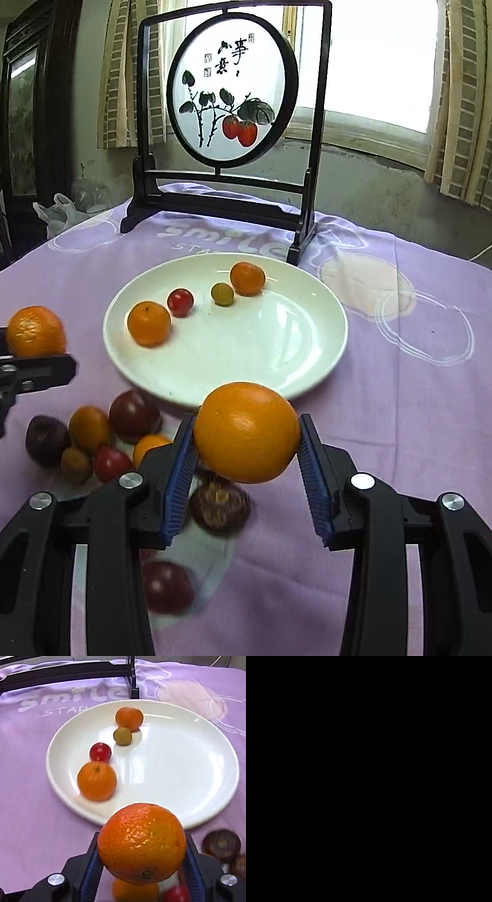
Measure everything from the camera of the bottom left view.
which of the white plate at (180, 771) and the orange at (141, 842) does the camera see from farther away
white plate
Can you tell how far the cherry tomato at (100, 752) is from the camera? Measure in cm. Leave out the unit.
27.4
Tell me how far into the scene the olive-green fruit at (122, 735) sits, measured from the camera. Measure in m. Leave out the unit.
0.313
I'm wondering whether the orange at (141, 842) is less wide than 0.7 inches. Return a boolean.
False
